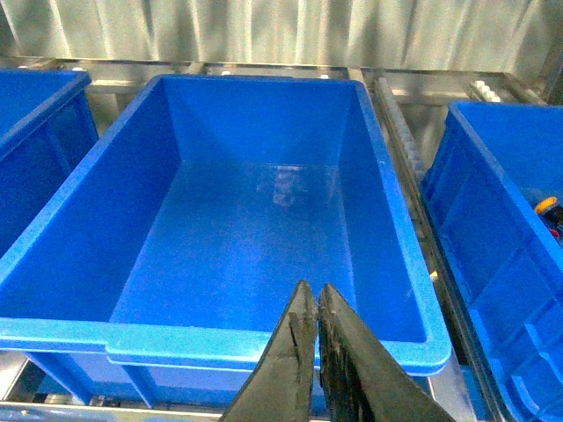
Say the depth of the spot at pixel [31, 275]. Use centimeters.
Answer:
29.4
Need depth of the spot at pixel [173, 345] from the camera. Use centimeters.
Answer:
22.4
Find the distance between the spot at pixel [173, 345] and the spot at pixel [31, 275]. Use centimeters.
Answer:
16.2
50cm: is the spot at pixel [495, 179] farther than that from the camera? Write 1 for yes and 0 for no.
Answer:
0
